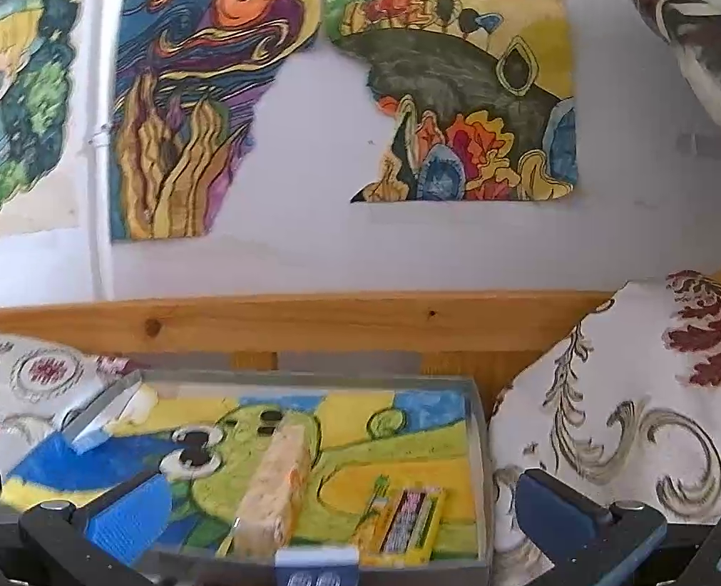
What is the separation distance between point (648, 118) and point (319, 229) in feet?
1.286

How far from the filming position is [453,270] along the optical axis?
1.833 feet

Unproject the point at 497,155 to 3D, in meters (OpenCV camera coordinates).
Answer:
(0.145, -0.147, 0.540)

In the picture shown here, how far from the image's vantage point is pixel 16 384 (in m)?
0.421

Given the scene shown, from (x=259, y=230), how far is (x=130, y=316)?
6.71 inches

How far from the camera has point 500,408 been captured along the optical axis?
41.9cm

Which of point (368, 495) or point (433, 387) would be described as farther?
point (433, 387)

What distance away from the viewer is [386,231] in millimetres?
562

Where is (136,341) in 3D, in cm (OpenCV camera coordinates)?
(-24.0, 4.8, 53.4)

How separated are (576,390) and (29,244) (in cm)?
66.4

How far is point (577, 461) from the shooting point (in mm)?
317

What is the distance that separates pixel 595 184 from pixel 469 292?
0.195 m

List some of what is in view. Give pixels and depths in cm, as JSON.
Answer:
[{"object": "wooden rail", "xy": [264, 321], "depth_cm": 51.6}, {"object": "tray", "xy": [483, 460], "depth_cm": 36.2}, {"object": "white wall", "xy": [307, 239], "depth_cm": 57.2}, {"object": "bar", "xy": [274, 484], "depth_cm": 33.5}]

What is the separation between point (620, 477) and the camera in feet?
0.894

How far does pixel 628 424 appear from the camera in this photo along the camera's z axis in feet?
0.975

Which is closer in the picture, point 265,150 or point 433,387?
point 433,387

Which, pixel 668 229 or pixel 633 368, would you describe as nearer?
pixel 633 368

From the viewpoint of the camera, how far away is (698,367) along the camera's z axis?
0.284 m
